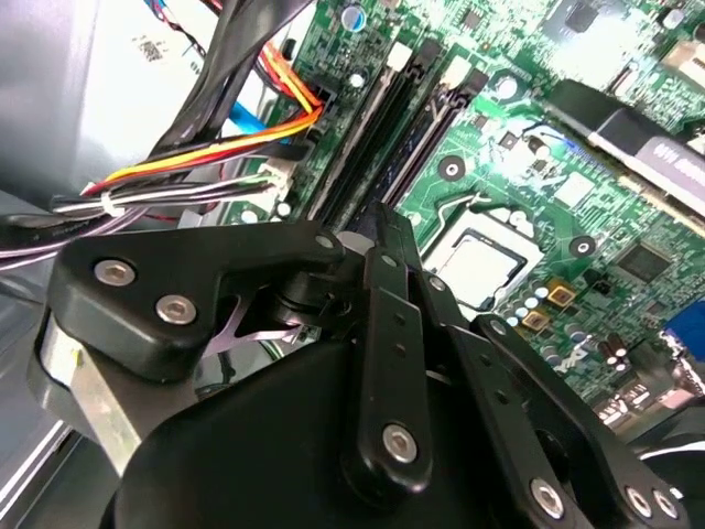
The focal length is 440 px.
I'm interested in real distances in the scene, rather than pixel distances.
Q1. Compute the norm of the vector from pixel <338, 471> to pixel <513, 306>.
A1. 180 millimeters

Q2. Compute the norm of the vector from pixel <207, 233> to pixel <485, 227>.
A2. 140 millimeters

Q3. Compute the norm of the vector from pixel <418, 285> to pixel <435, 42>.
A3. 86 millimeters

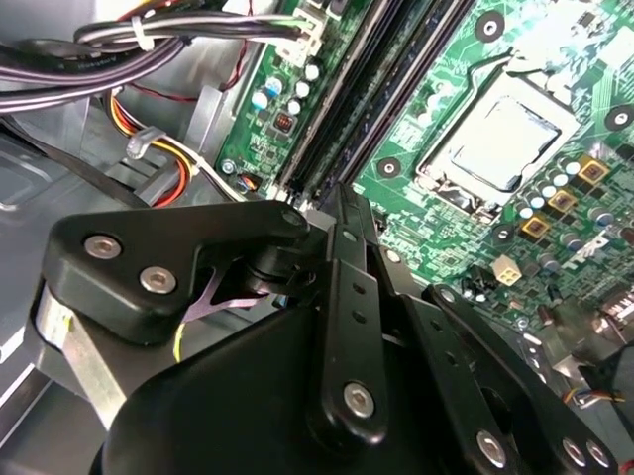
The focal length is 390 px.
Q4. Compute the norm of the vector from pixel <547, 428> to pixel <558, 94>.
A4. 149 millimeters

Q5. Compute the norm of the vector from pixel <379, 344> to pixel <420, 348>.
A5. 13 millimeters

Q6. Compute the norm of the vector from pixel <293, 367> to pixel <152, 383>.
A6. 25 millimeters

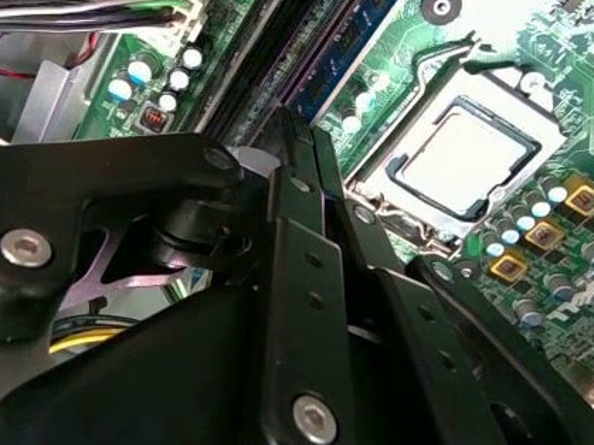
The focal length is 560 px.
Q7. Compute the norm of the vector from pixel <321, 254> to pixel <57, 160>.
A7. 48 millimeters

Q8. Compute the norm of the vector from pixel <389, 61> to pixel <180, 38>.
A8. 67 millimeters

Q9. Compute the norm of the vector from pixel <177, 346> to pixel <475, 213>.
A9. 154 millimeters

